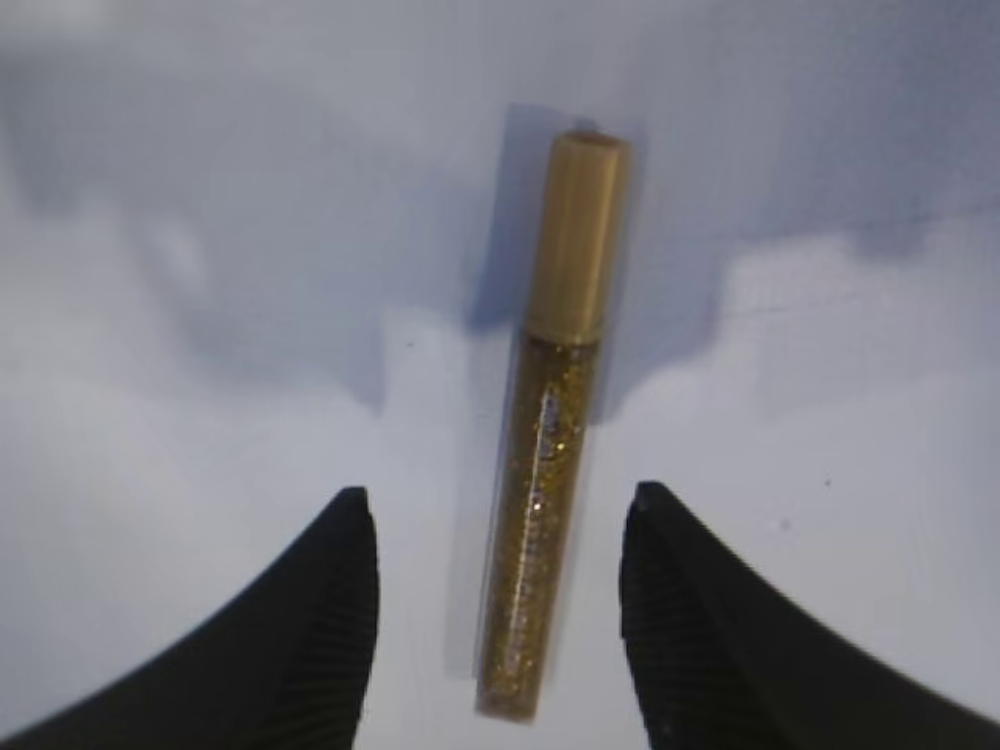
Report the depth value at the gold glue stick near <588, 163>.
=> approximately 0.117 m
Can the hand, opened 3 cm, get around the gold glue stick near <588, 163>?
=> yes
